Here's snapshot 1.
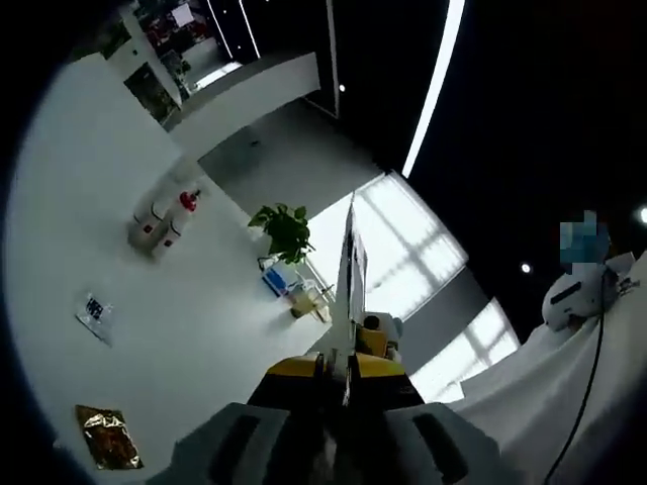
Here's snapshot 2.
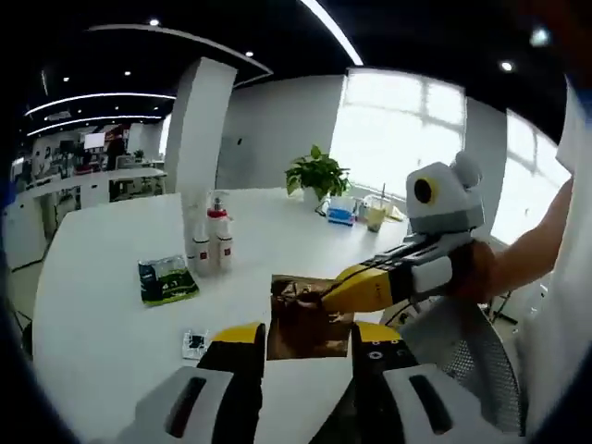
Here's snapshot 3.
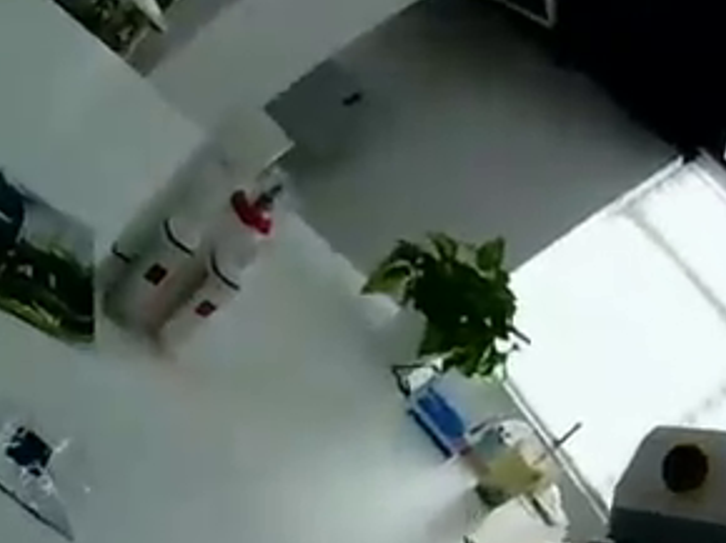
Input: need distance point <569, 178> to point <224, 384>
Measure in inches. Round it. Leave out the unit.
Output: 106
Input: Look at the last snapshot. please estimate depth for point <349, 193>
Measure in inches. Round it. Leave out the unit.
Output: 126
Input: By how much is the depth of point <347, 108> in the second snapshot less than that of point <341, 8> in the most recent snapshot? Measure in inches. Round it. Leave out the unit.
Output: 19
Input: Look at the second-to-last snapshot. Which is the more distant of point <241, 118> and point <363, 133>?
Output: point <241, 118>
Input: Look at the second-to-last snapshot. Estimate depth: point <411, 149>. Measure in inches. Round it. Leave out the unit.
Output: 78
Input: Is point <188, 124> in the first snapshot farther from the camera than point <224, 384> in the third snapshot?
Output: yes
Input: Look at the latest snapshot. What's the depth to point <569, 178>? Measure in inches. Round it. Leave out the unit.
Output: 109
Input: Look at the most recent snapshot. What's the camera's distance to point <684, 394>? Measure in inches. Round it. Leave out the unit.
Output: 84
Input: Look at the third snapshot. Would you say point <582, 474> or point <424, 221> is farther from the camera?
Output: point <424, 221>
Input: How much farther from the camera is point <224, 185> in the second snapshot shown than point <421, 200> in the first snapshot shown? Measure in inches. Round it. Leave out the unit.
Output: 27
